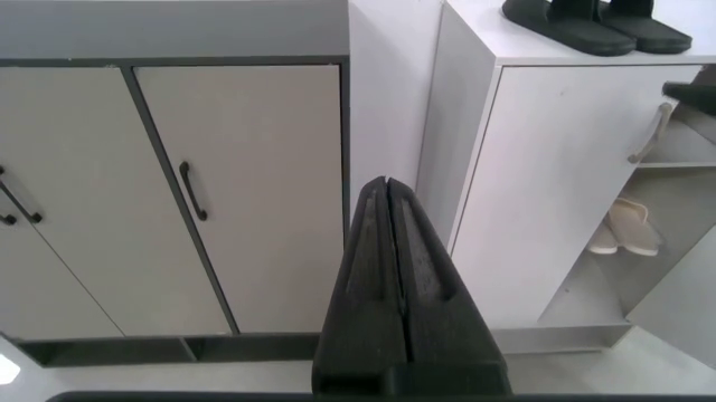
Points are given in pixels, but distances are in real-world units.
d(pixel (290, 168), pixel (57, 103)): 26.7 cm.
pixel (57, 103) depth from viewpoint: 40.4 cm.
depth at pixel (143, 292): 63.1 cm.
